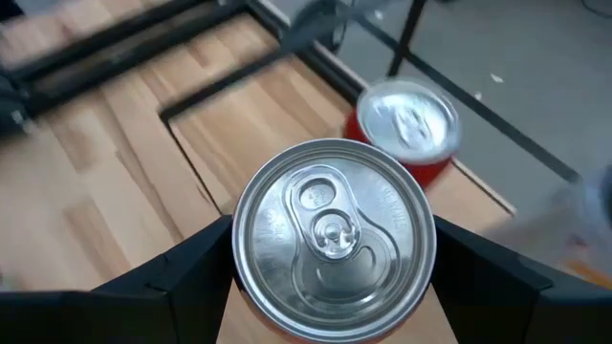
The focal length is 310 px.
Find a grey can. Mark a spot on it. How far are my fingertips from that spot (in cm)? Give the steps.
Where the fingertips would meet: at (333, 226), depth ≈ 10.9 cm
Grey can: at (335, 229), depth ≈ 8.1 cm
Ahead = object depth - fingertip depth = 8.1 - 10.9 = -2.8 cm
Right of the fingertips ≈ -0.2 cm
Down from the fingertips ≈ -0.4 cm
Distance = √(ahead² + right² + down²) = √((-2.8)² + (-0.2)² + (-0.4)²) = 2.8 cm
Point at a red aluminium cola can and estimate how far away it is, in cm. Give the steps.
Position in the image: (404, 120)
Edge pixels: (361, 95), (452, 154)
Size in the image = √((452 - 361)² + (154 - 95)²) = 108 px
True size ≈ 5.7 cm
Distance = focal length × true size / size in the image = 310 × 5.7 / 108 = 16.4 cm
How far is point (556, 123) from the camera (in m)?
1.414
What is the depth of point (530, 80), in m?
1.533
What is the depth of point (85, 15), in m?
0.437
